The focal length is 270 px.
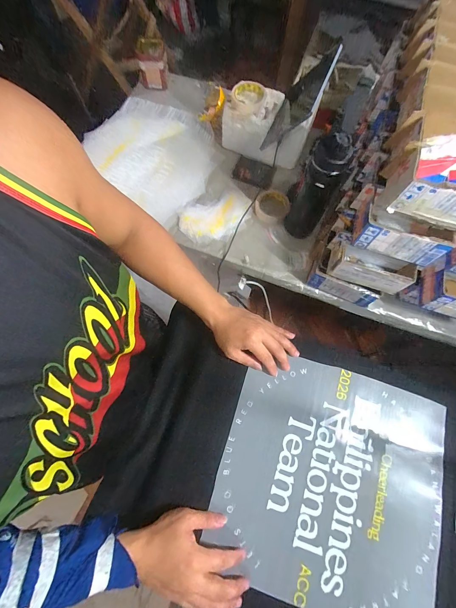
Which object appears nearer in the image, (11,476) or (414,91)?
(11,476)

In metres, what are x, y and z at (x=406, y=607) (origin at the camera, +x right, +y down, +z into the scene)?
(0.254, 0.433, 0.387)

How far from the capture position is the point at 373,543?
0.410 metres

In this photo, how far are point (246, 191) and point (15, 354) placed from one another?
2.457ft

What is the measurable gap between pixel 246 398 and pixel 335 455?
16.9 cm

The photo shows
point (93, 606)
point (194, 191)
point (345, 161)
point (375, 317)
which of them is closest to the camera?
point (345, 161)

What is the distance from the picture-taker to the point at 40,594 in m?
0.296

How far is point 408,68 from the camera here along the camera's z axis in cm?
55.4

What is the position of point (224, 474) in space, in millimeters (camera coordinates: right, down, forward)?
(-5, 274, 434)

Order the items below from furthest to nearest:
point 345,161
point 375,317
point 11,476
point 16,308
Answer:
1. point 375,317
2. point 345,161
3. point 11,476
4. point 16,308

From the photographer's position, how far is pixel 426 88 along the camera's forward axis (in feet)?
1.534

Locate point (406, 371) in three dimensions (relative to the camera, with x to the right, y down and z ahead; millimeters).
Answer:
(519, 196, 788)

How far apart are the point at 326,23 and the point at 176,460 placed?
184.5cm

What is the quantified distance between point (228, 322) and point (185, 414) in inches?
6.88

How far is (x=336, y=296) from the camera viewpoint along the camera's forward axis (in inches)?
26.47

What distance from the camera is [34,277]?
7.73 inches

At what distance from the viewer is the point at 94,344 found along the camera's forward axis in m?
0.259

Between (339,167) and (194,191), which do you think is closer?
(339,167)

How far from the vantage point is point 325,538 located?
1.348 feet

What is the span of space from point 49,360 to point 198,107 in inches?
36.85

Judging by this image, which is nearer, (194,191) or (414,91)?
(414,91)

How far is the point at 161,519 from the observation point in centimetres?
38.9

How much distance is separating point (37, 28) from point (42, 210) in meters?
1.052
